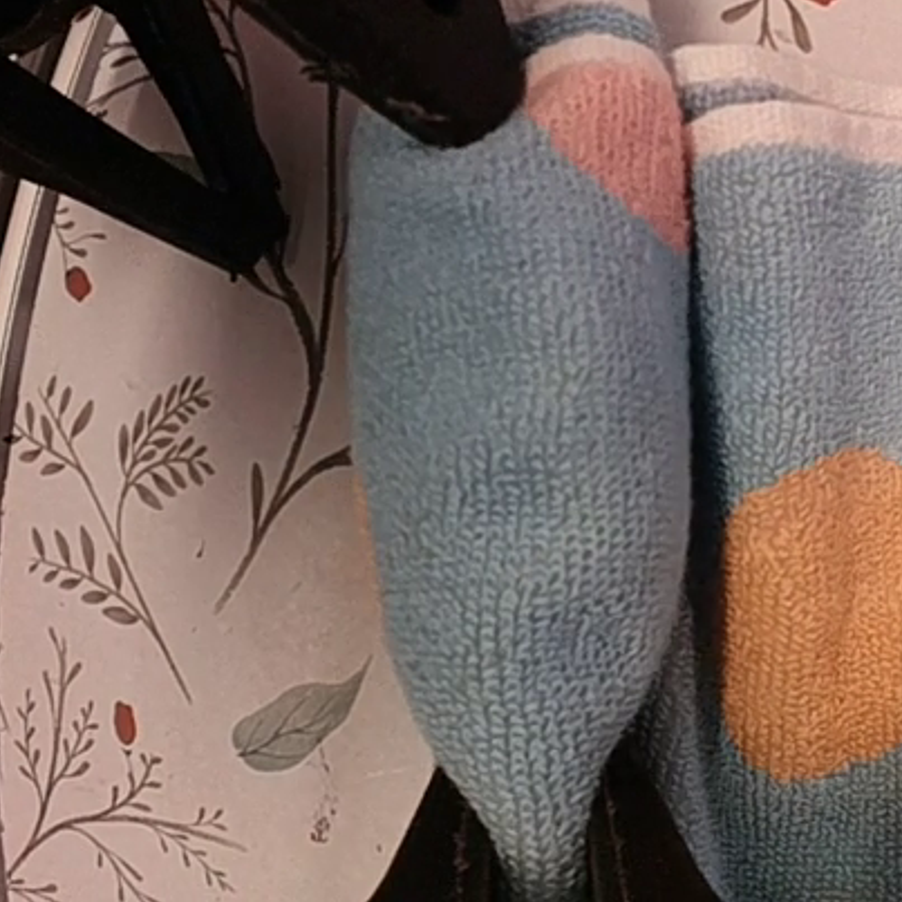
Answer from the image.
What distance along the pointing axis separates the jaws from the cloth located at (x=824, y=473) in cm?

1.3 cm.

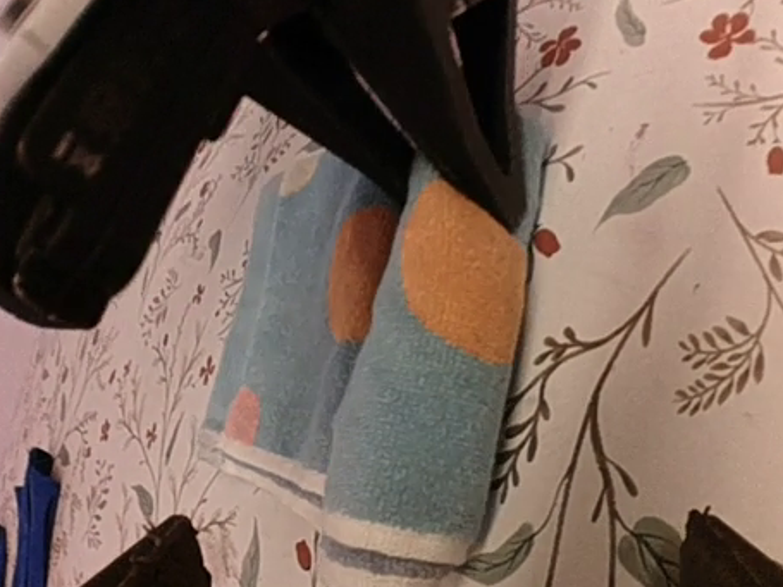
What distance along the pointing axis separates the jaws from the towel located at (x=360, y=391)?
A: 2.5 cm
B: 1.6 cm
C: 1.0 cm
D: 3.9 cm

D: 3.9 cm

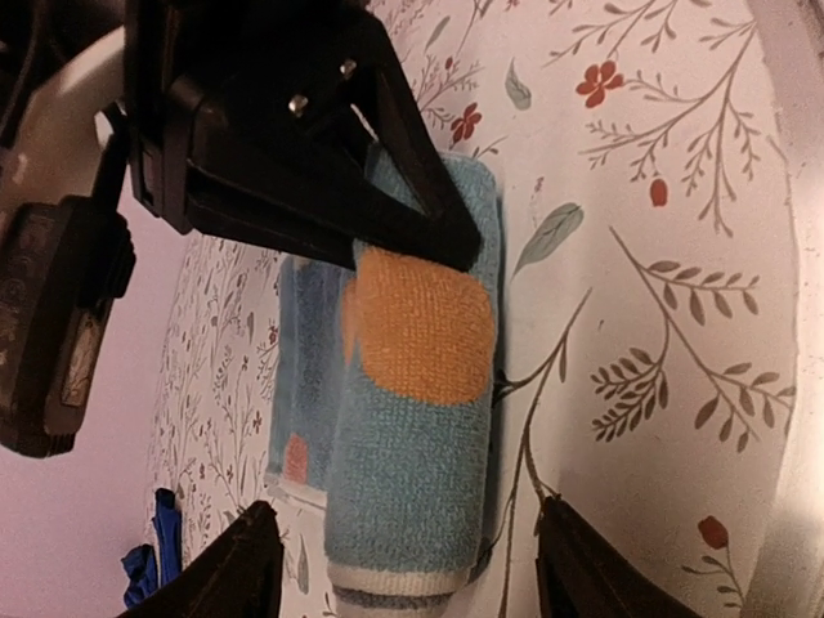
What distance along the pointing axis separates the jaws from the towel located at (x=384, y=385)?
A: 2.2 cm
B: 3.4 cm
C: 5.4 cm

A: 2.2 cm

